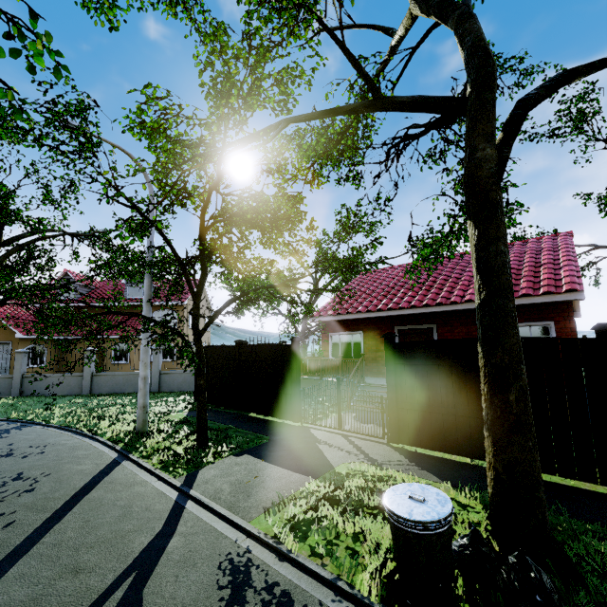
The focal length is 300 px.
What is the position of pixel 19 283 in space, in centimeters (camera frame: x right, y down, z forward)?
(-586, -42, 626)

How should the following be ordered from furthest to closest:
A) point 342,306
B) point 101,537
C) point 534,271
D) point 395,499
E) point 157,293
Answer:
1. point 342,306
2. point 534,271
3. point 157,293
4. point 101,537
5. point 395,499

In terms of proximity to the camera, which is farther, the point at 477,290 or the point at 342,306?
the point at 342,306

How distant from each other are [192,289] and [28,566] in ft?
18.2

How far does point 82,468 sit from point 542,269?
48.8 ft

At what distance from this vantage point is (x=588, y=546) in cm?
354

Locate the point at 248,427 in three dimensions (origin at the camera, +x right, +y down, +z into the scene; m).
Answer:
(-1.67, 3.73, 9.16)

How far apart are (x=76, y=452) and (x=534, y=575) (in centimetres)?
930

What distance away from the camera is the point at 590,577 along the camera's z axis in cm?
319

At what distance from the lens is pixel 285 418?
31.4 feet

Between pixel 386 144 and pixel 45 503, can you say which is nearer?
pixel 45 503

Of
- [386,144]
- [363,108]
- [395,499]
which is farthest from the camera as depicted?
[386,144]

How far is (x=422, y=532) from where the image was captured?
9.19 feet

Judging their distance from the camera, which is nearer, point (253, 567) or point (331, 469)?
point (253, 567)

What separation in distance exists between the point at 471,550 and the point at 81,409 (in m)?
14.7

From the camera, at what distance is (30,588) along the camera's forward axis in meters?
3.31

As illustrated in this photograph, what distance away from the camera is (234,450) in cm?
732

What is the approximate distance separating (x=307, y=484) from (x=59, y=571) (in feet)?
11.1

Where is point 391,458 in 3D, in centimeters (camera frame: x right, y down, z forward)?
(186, 329, 644)

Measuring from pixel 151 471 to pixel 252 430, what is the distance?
9.89 feet

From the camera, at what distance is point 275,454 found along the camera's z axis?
6.89m

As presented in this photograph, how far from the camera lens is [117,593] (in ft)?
10.6

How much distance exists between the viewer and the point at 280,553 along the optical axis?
3801 mm
